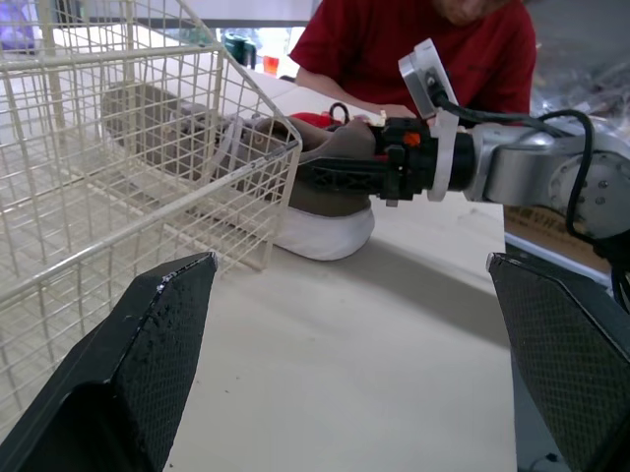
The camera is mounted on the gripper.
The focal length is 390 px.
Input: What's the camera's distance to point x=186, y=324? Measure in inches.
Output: approx. 3.1 in
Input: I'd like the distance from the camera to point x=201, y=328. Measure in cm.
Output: approx. 8.9 cm
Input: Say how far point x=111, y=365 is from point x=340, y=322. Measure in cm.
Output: approx. 21.5 cm
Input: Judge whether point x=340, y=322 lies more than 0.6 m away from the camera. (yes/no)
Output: no
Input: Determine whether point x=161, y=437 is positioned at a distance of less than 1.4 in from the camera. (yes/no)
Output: no
